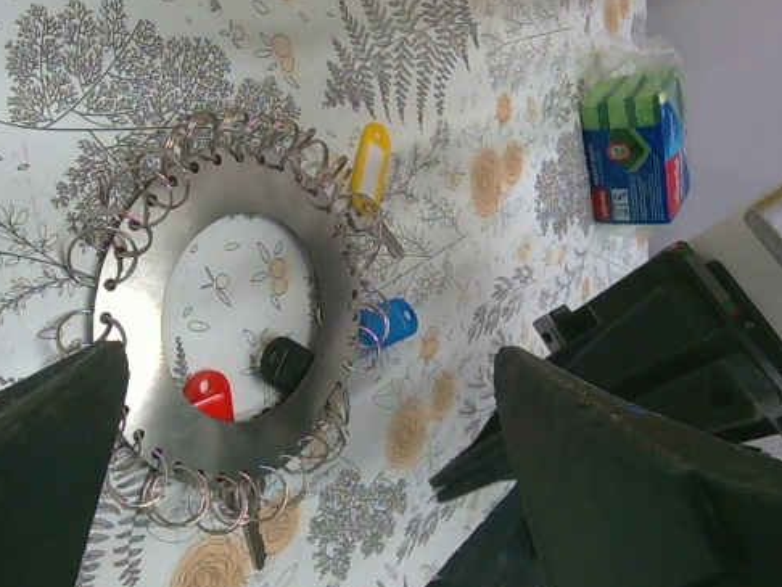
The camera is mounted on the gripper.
<question>In image coordinates where y increases downward, which object has the bigger y value: the red tag @ <206, 389> or the yellow tag @ <370, 171>?</question>
<answer>the red tag</answer>
<question>Swinging the camera right or left would put the red tag @ <206, 389> closer to the centre of view. Which is it?</question>
<answer>left</answer>
<question>With image rows numbered from the top starting at zero, is the row number of the red tag @ <206, 389> larger than that of the yellow tag @ <370, 171>?</question>
<answer>yes</answer>
<question>If the red tag @ <206, 389> is to end up where the yellow tag @ <370, 171> is now, must it go right or left in the camera view?</question>
<answer>right</answer>
